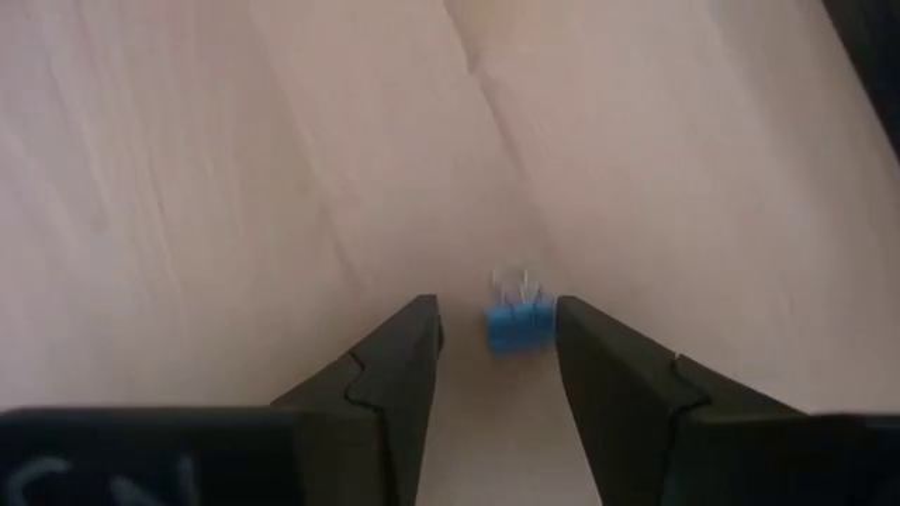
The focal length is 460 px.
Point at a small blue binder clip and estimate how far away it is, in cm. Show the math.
Position in the image: (521, 315)
Edges: (516, 270), (524, 350)
Size in the image = sqrt((524 - 516)^2 + (350 - 270)^2) = 80 px
Actual size ≈ 1.8 cm
Depth = focal length * actual size / size in the image = 460 * 1.8 / 80 = 10.3 cm
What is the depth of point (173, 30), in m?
0.100
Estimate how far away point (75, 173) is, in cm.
9.6
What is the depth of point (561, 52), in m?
0.107
